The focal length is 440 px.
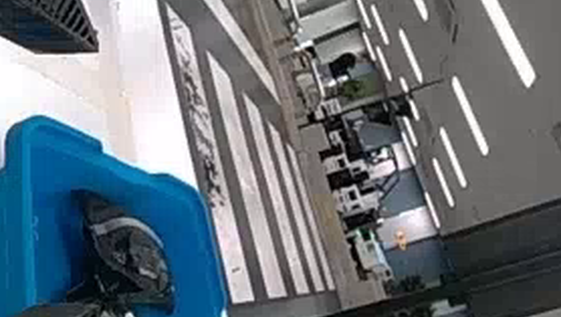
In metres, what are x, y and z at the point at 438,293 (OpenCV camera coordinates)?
(0.529, 0.455, 1.475)

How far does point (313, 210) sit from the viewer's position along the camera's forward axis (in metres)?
6.983

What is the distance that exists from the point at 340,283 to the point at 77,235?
6744 mm

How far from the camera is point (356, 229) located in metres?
9.569

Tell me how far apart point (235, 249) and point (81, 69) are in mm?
2566

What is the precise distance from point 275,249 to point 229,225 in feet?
3.424

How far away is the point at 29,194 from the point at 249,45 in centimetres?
624.0

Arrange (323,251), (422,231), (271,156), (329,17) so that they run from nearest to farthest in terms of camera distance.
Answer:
(271,156) < (323,251) < (329,17) < (422,231)

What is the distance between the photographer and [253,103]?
16.854 feet

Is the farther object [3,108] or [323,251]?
[323,251]

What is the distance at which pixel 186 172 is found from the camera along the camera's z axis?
63.2cm

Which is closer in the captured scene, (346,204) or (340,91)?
(340,91)

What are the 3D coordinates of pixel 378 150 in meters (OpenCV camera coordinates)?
(2.000, -0.158, 9.148)

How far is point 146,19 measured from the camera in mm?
693

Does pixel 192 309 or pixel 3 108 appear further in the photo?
pixel 192 309

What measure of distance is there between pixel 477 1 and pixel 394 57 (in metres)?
3.206

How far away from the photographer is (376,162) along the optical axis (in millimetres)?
9483

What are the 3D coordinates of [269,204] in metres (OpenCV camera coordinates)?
(-0.112, 0.450, 4.213)

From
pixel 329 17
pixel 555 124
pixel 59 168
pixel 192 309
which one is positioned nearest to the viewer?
pixel 59 168

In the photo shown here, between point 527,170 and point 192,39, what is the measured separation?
3.945m

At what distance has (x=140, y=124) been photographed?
54.7 cm

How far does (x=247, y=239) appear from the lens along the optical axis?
325.0 centimetres

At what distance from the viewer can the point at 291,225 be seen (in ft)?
15.941
